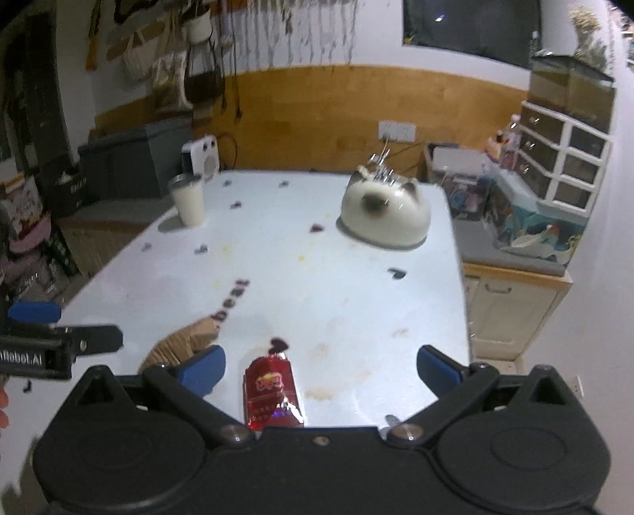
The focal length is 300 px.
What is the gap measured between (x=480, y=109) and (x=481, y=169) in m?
0.388

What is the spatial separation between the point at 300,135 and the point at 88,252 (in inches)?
59.76

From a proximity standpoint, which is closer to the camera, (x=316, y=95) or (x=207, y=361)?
(x=207, y=361)

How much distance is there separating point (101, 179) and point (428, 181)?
1.762 metres

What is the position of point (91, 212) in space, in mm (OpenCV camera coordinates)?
(-1331, -287, 1363)

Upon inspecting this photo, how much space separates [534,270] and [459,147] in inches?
25.42

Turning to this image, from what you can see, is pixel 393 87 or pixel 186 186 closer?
pixel 186 186

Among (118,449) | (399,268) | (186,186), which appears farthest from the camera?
(186,186)

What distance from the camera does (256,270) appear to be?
19.48 inches

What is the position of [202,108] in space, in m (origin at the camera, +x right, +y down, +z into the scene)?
(-0.622, -0.816, 1.383)

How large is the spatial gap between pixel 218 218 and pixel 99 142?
4.304 ft

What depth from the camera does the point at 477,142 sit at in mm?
1151

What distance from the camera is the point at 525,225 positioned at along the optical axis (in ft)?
2.552

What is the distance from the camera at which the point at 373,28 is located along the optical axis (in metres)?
1.001

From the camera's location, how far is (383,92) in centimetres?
116.3

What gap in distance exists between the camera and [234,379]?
322 mm

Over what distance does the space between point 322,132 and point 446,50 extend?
0.728 meters

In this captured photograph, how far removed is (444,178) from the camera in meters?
0.963

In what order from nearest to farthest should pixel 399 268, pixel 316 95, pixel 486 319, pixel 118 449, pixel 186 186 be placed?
pixel 118 449, pixel 399 268, pixel 186 186, pixel 486 319, pixel 316 95

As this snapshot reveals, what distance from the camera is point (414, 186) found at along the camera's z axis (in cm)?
48.1

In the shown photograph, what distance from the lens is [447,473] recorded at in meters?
0.039

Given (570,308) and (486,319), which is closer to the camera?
(570,308)

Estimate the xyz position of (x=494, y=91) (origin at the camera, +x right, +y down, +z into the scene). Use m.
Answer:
(0.784, -0.761, 0.992)
